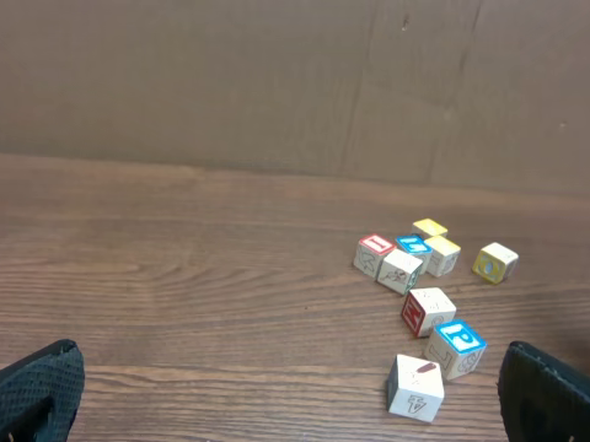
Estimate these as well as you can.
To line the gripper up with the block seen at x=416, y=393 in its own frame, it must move 14.6cm down.
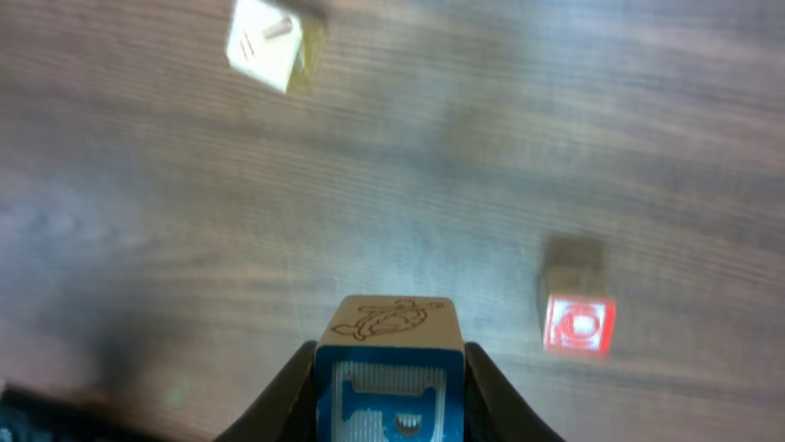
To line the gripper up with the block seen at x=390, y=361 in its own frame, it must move 1.3cm up.
